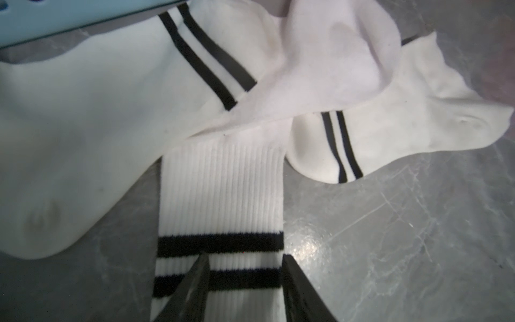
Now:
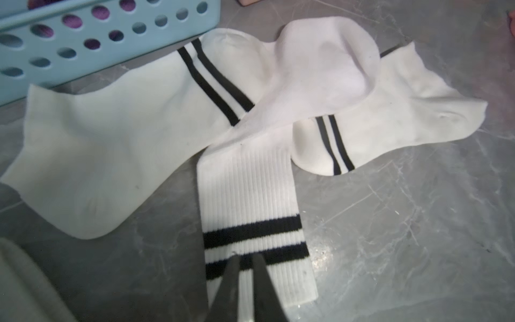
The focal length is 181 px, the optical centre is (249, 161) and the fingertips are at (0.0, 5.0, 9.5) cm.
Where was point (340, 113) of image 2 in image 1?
[350, 109]
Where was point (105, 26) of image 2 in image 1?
out of view
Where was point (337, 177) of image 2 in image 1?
[346, 184]
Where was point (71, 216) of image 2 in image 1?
[10, 229]
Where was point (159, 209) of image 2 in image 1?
[131, 222]
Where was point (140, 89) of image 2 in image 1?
[106, 61]
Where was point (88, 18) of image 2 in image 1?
out of view
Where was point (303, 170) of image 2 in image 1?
[304, 176]
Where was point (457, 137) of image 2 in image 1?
[477, 146]
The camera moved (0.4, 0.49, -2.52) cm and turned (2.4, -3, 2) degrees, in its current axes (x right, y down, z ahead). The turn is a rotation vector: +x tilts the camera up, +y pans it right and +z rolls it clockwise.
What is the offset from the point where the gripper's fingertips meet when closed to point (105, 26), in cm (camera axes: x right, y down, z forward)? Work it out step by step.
Same point in image 1: out of view, so can't triangulate
Depth by eye ~ 11.5 cm
Right of the camera ~ -9.2 cm
Down from the camera ~ -8.1 cm
From the fingertips = (right, down, depth) - fingertips = (-9.2, -8.1, 11.5) - (0.0, 5.0, 9.5) = (-9.2, -13.1, 2.0) cm
Between the fingers? no
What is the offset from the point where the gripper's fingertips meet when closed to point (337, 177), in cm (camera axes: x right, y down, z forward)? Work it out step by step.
Same point in image 1: (346, 184)
Lens distortion: small
Corrected for the turn = (346, 184) rotated by (-2.4, 3, -2) degrees = (360, 189)
Parallax in x = 360 - 337 = 23 px
Pixels from centre = 360 - 249 = 111 px
Depth = (focal length * move right - pixels from centre * move ahead) / parallax = (181 * 0.4 - 111 * (-2.52)) / 23 = (72.4 - (-279.72)) / 23 = 352.12 / 23 = 15.3 cm
Right of the camera = (x - centre x) * depth / focal length = (337 - 249) * 15.3 / 181 = 7.4 cm
Down from the camera = (y - centre y) * depth / focal length = (177 - 161) * 15.3 / 181 = 1.4 cm
From the fingertips = (right, down, depth) - fingertips = (7.4, 1.4, 15.3) - (0.0, 5.0, 9.5) = (7.4, -3.6, 5.8) cm
Between the fingers? no
